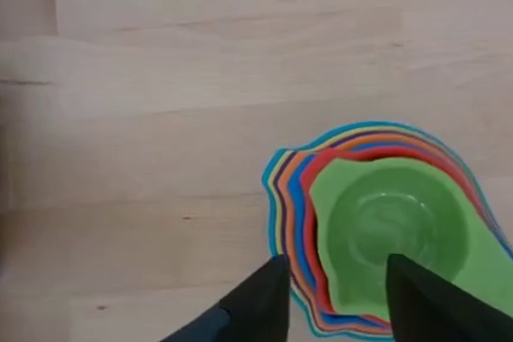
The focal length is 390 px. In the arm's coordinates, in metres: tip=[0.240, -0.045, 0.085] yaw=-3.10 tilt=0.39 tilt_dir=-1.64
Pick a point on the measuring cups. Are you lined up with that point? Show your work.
Measuring cups: pixel (395, 241)
Where the gripper would land: (328, 261)
Offset right in the image: about 0.022 m
Offset up in the image: about 0.006 m
Image right, in the arm's axes = (cos(yaw), sin(yaw)) = (cos(-3.10), sin(-3.10)) = (-0.999, -0.042)
Image up, in the arm's axes = (-sin(yaw), cos(yaw)) = (0.042, -0.999)
Move = offset right * image right + offset up * image up = 0.022 * (-0.999, -0.042) + 0.006 * (0.042, -0.999) = (-0.022, -0.007) m
Target = tip + move = (0.240, -0.045) + (-0.022, -0.007) = (0.218, -0.052) m
Length of the move = sqrt((-0.022)^2 + (-0.007)^2) = 0.023 m
Lined up (within 0.02 m)? 0.023 >= 0.02, so no
